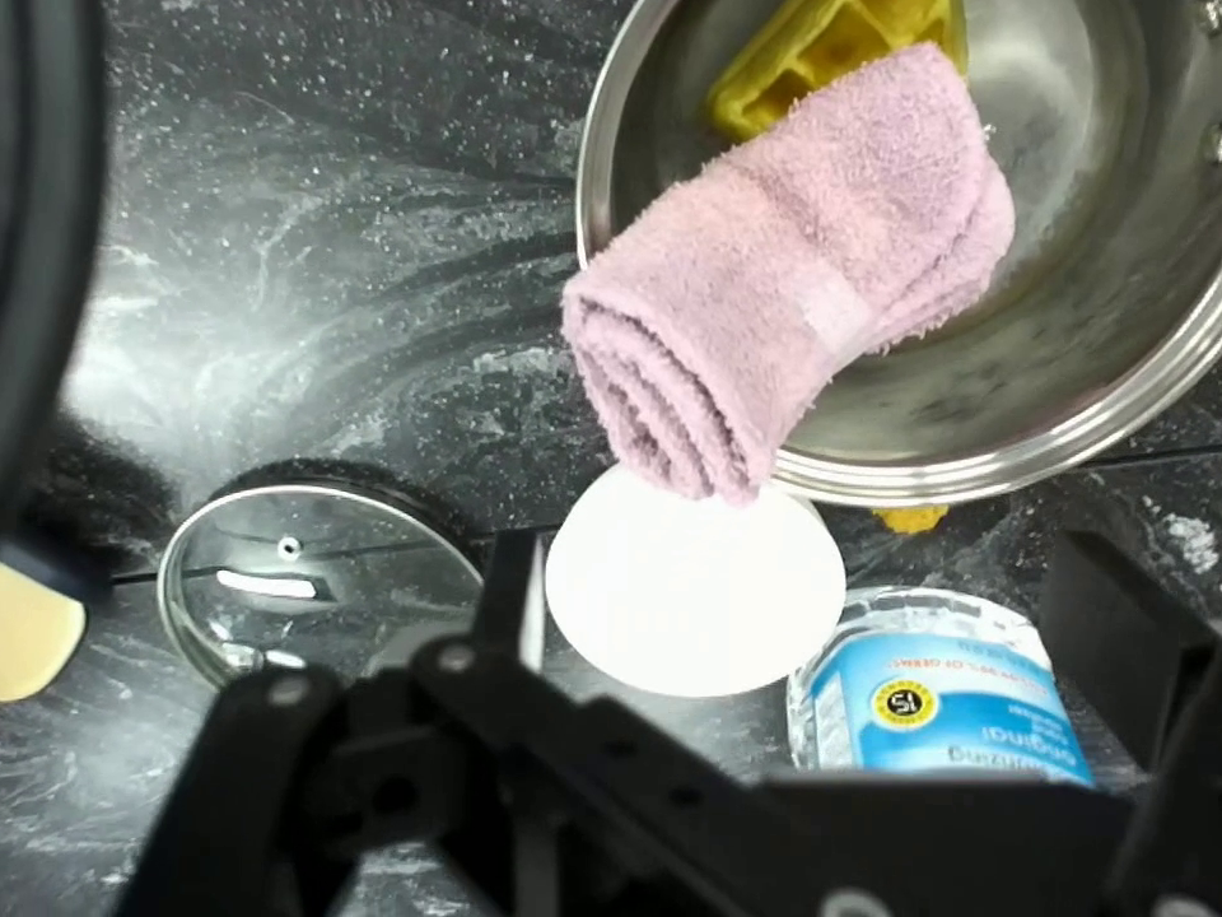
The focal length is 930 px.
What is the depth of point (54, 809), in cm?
56.7
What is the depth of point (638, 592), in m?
0.38
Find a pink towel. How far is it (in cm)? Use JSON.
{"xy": [825, 246], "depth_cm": 24.7}
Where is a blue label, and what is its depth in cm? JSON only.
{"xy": [932, 702], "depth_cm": 36.1}
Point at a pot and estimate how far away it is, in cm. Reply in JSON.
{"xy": [1152, 99], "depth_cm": 28.8}
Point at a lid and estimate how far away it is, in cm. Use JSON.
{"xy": [309, 568], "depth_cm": 44.6}
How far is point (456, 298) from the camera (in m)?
0.37
